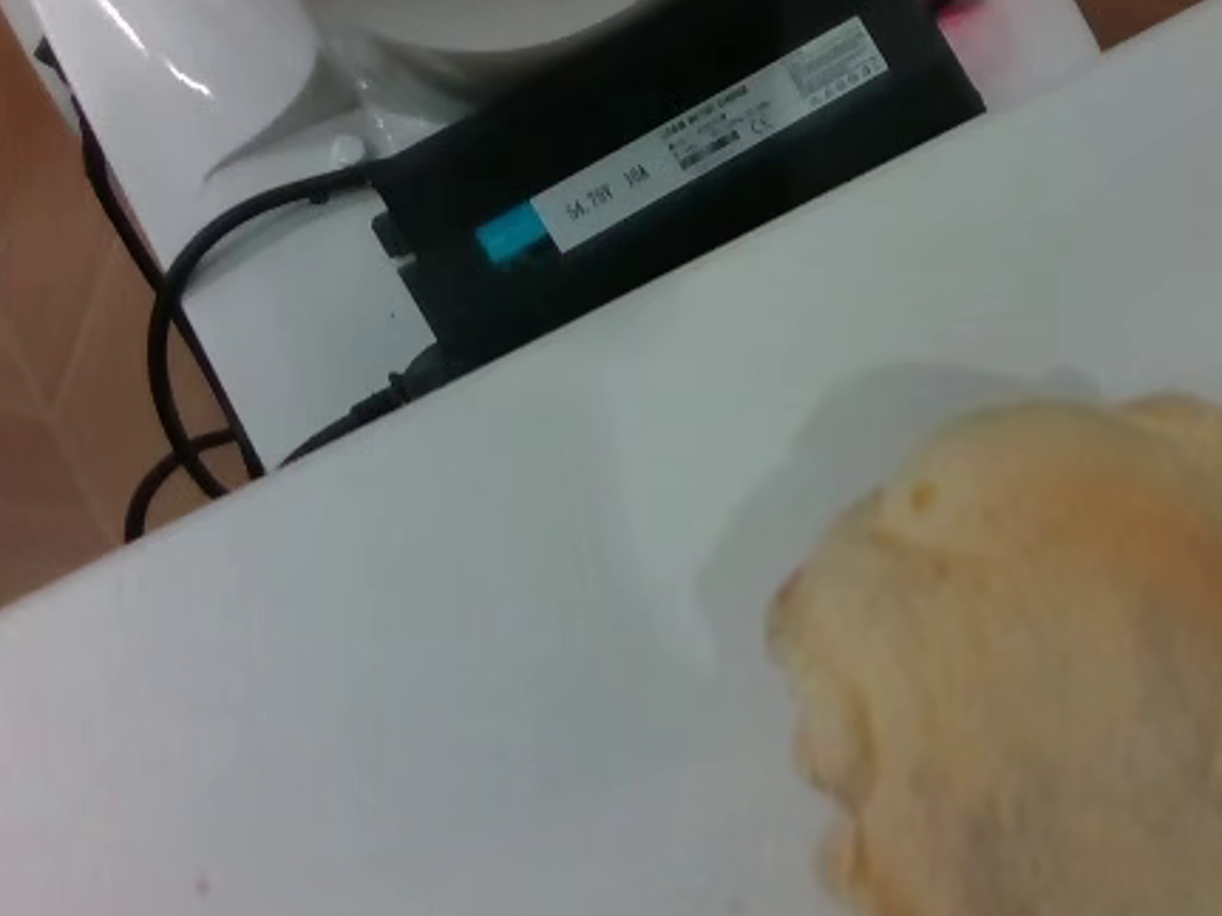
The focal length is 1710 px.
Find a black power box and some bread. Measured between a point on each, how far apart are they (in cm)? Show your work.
Black power box: at (806, 69), depth ≈ 65.9 cm
Bread: at (1127, 855), depth ≈ 17.0 cm
Offset across the image ≈ 18.1 cm
Depth offset = 65.9 - 17.0 = 48.9 cm
Total distance = √(offset across the image² + depth offset²) = √(18.1² + 48.9²) = 52.1 cm
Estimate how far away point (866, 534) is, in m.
0.189
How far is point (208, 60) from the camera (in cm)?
72.7
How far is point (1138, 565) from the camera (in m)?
0.178
